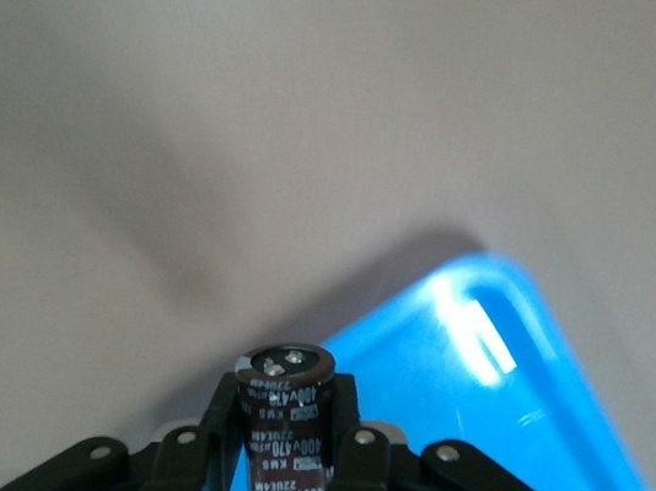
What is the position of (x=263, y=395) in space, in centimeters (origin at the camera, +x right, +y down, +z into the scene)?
(-1.8, 4.2, 13.4)

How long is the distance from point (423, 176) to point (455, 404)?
0.14 m

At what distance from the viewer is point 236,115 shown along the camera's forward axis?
0.784ft

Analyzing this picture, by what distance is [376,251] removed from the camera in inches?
10.46

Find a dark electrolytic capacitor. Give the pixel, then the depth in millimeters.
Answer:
[284, 430], 135 millimeters

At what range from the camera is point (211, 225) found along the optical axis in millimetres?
251

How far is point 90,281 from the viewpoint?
250 mm

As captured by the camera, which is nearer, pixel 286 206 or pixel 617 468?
pixel 286 206

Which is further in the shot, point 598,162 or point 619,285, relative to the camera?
point 619,285

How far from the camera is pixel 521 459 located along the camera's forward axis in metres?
0.31

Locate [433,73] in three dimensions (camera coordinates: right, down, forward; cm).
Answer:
(5.4, -8.9, 24.6)

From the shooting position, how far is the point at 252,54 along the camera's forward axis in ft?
0.76

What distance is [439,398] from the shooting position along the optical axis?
28.8 centimetres

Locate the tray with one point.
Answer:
(498, 393)

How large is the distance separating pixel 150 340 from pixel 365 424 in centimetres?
16.8

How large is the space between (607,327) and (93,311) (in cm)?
30.2

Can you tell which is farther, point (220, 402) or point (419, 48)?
point (419, 48)

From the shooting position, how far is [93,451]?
0.11 m

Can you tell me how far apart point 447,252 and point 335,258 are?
64 millimetres
